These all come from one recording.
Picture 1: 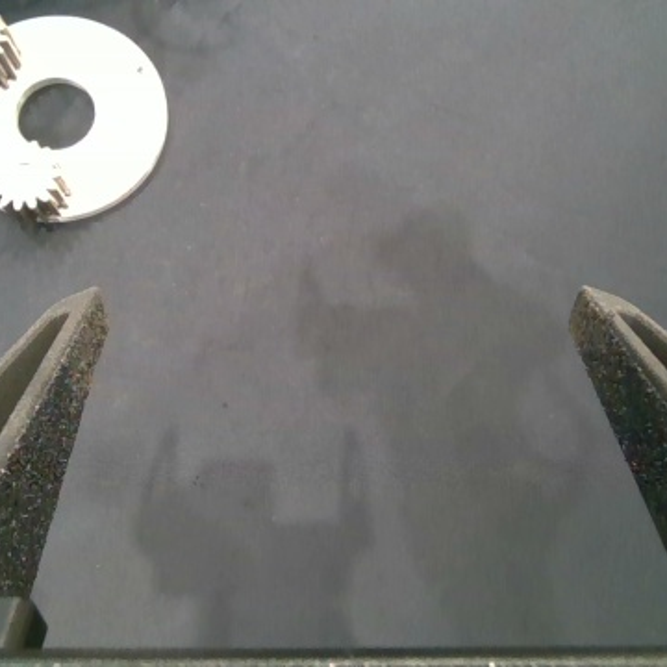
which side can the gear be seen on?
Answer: left
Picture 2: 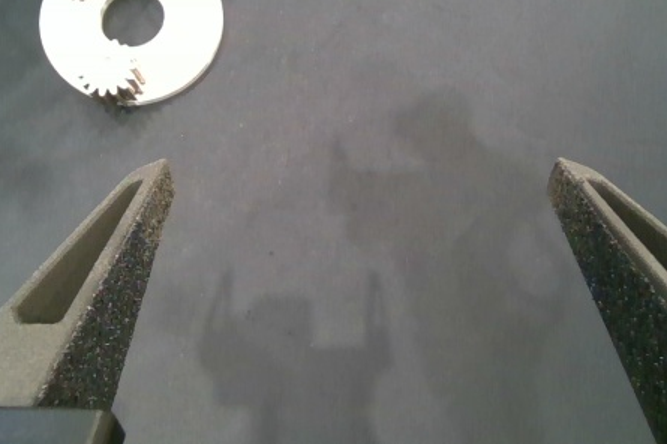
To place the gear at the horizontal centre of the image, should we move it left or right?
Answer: right
